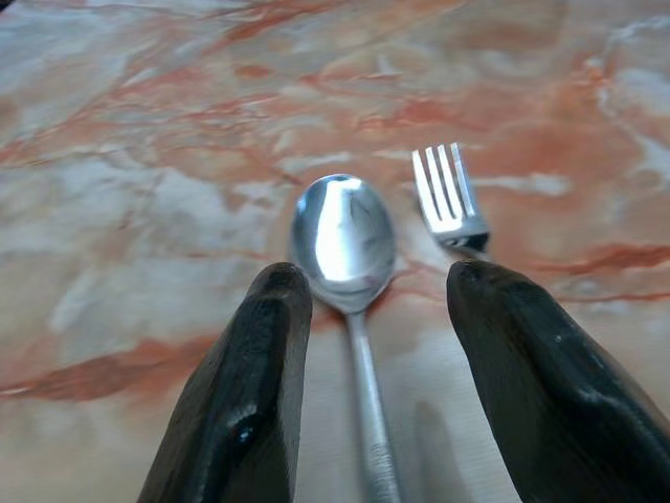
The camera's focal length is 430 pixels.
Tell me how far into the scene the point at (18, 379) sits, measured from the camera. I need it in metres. 0.147 metres.
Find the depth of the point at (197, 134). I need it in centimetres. 24.5 centimetres.
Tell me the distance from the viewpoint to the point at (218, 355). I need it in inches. 2.5 inches.
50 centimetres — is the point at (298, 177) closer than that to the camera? Yes.
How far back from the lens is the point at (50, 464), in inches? 5.0 inches.
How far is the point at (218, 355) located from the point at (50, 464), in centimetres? 10.6 centimetres.
